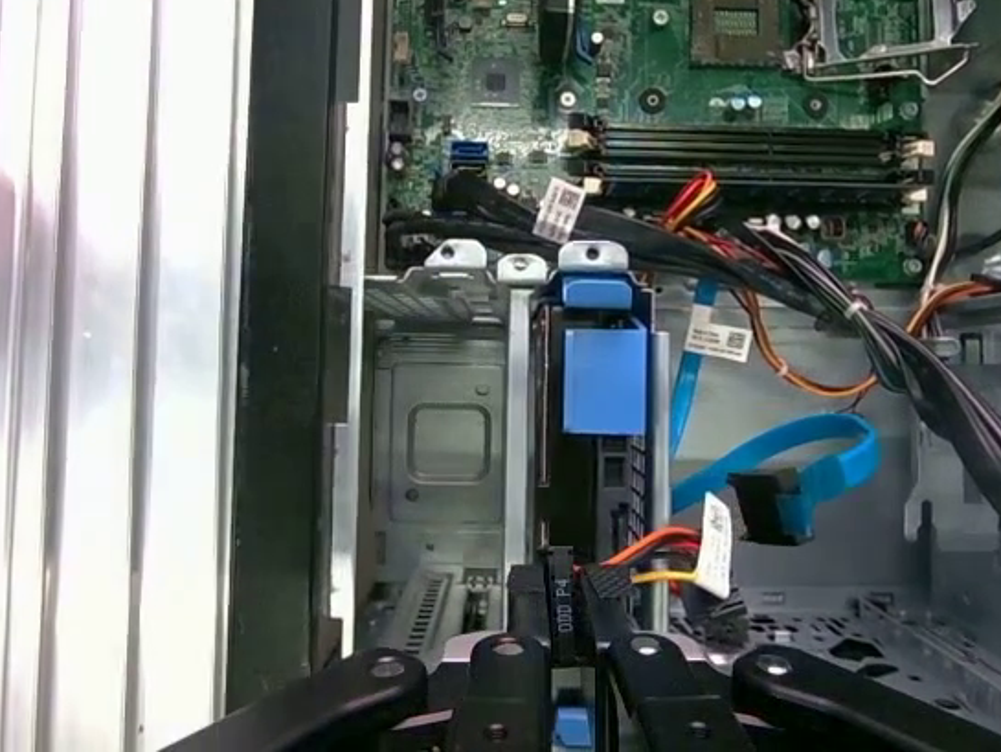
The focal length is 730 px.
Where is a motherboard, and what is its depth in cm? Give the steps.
Pixel: (601, 26)
Opposite edges: (390, 77), (910, 77)
Apparent size = 910 - 390 = 520 px
Physical size ~ 23.4 cm
Distance = focal length * physical size / apparent size = 730 * 23.4 / 520 = 32.9 cm
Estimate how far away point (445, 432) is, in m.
0.332
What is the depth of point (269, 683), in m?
0.159
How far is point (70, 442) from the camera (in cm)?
33.6
